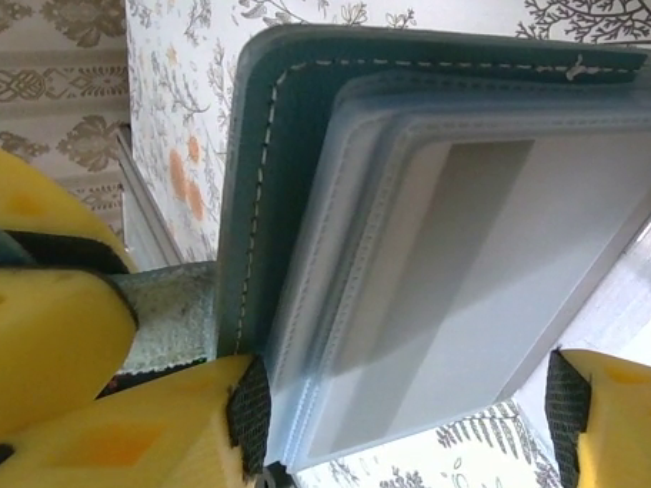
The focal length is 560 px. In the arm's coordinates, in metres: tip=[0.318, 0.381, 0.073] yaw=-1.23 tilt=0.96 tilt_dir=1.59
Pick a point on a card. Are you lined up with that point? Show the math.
Card: pixel (484, 251)
Where the gripper would land if lowered vertically: (494, 341)
Error right in the image: about 0.008 m
Error up in the image: about 0.022 m
Image right, in the arm's axes = (cos(yaw), sin(yaw)) = (cos(-1.23), sin(-1.23)) = (0.334, -0.942)
Image up, in the arm's axes = (-sin(yaw), cos(yaw)) = (0.942, 0.334)
Move = error right * image right + error up * image up = 0.008 * (0.334, -0.942) + 0.022 * (0.942, 0.334) = (0.023, 0.000) m
Target = tip + move = (0.318, 0.381) + (0.023, 0.000) = (0.341, 0.381) m
Distance to move = sqrt(0.023^2 + 0.000^2) = 0.023 m
Lined up (within 0.02 m)? 0.023 >= 0.02, so no
